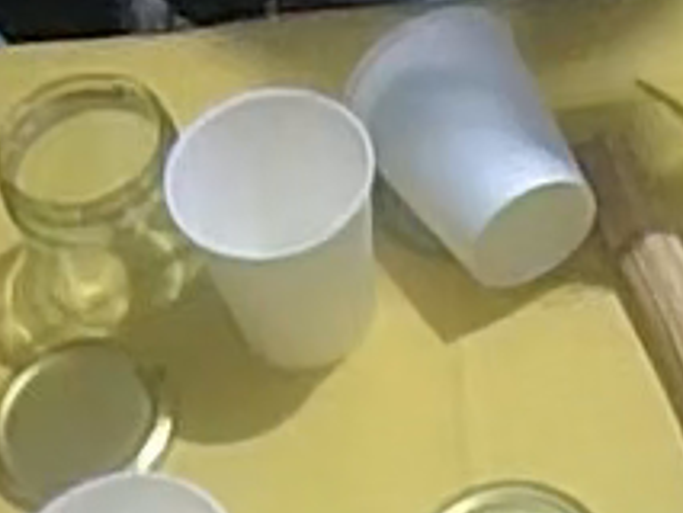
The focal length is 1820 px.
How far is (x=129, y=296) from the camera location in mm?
727

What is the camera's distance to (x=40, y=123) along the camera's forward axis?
0.676 m

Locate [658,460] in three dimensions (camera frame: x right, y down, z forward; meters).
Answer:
(0.114, 0.073, 0.643)

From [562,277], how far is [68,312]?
0.640 feet

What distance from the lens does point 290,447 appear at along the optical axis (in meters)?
0.683

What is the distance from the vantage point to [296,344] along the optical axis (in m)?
0.679

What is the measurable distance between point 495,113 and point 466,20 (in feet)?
0.176

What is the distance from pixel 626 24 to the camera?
76.8 cm

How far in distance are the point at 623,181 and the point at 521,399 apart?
94 millimetres

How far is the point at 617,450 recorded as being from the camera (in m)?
0.649

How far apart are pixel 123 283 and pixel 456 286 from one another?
5.35 inches

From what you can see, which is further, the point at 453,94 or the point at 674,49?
the point at 674,49

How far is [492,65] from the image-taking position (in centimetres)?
68.4

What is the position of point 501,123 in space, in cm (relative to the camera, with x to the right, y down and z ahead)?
(5.9, -4.9, 66.8)

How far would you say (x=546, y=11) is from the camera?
0.781m

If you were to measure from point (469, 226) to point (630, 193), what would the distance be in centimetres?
7.8

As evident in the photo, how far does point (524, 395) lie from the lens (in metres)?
0.668

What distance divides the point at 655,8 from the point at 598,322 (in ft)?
0.525

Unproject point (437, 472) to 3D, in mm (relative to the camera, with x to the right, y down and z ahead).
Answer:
(35, 79, 662)
